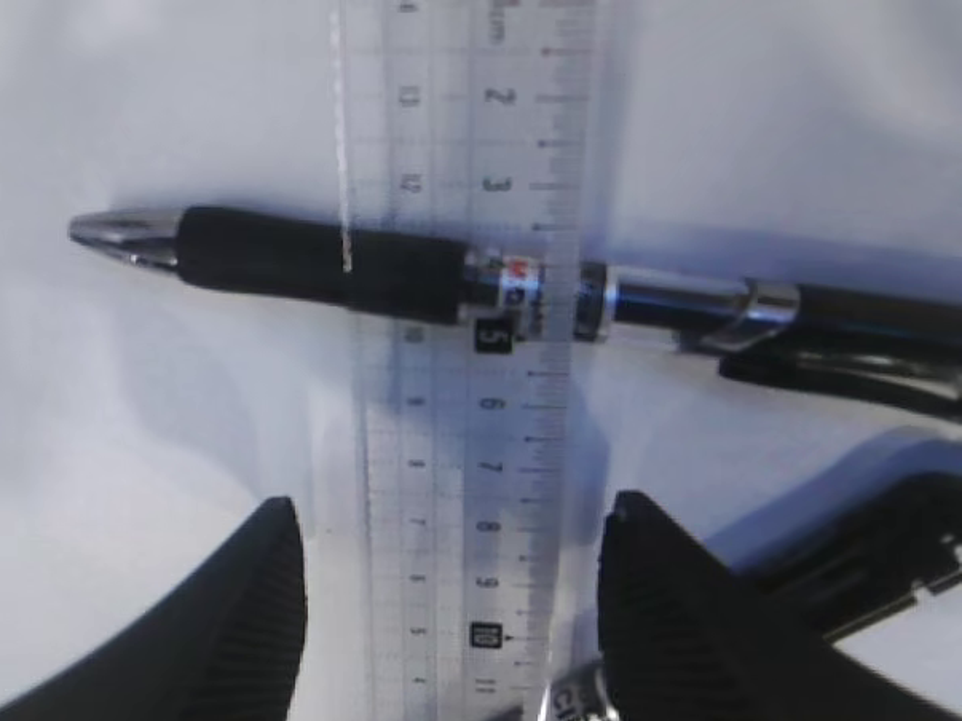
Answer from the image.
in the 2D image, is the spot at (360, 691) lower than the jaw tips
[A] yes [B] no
[A] yes
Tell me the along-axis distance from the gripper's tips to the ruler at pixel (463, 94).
0.007 metres
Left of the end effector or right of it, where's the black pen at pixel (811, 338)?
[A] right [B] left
[A] right
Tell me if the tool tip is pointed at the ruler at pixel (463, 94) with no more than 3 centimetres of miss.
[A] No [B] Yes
[A] No
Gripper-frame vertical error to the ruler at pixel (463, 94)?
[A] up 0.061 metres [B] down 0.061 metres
[A] up 0.061 metres
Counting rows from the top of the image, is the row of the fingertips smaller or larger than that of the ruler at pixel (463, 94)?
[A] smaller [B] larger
[B] larger
